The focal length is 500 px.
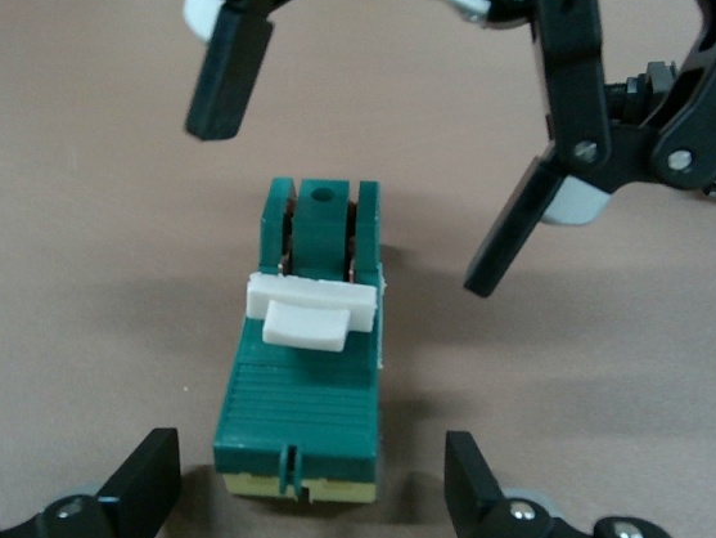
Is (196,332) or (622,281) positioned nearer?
(196,332)

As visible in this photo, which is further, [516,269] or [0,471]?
[516,269]

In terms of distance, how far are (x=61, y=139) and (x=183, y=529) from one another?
0.26 metres

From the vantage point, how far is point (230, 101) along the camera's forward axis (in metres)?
0.15

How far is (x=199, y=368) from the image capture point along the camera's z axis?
181 millimetres

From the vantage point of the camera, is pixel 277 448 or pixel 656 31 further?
pixel 656 31

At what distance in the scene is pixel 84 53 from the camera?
1.333ft

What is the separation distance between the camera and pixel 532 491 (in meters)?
0.15

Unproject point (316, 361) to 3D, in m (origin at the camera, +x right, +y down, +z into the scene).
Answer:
(-0.012, 0.027, 0.146)

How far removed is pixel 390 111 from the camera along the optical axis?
338 mm

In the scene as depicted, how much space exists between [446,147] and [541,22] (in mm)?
194

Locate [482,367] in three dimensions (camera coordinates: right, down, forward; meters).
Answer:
(0.046, 0.036, 0.185)

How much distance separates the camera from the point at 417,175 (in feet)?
0.92

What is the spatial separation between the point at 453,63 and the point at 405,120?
108 millimetres

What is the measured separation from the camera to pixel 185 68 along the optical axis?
15.17 inches

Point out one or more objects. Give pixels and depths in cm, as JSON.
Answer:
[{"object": "block", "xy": [305, 398], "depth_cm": 13.7}]

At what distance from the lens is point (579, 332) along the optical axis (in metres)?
0.20

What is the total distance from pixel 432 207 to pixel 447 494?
15.0cm
